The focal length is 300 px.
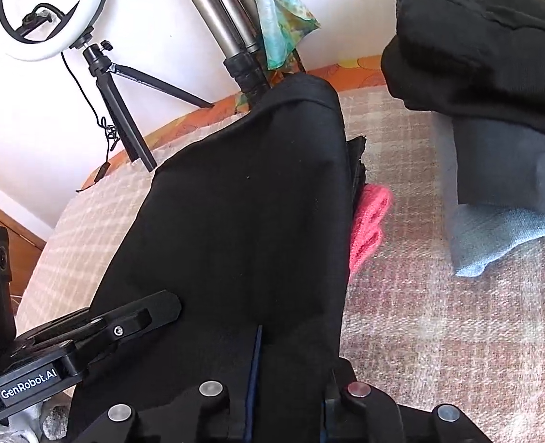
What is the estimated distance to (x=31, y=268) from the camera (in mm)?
1343

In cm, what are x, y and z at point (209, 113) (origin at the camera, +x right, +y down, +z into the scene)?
(-9.2, -15.9, 41.0)

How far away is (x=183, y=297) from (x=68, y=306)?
0.278m

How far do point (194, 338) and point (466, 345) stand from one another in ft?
0.413

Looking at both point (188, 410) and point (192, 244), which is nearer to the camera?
point (188, 410)

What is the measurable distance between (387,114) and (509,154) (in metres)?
0.147

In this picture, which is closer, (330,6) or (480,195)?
(480,195)

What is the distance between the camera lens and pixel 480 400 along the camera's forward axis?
8.2cm

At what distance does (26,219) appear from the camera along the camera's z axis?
1.404m

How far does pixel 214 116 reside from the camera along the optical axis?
0.391 metres

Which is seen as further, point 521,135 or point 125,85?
point 125,85

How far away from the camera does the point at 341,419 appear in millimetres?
62

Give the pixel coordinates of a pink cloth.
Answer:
(366, 224)

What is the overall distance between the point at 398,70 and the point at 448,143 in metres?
0.046

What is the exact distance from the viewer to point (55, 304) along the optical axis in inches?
13.47

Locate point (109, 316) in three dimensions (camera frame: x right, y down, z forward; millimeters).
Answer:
(-82, 45, 128)

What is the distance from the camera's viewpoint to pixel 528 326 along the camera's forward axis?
86mm

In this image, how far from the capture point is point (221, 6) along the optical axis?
22.5cm
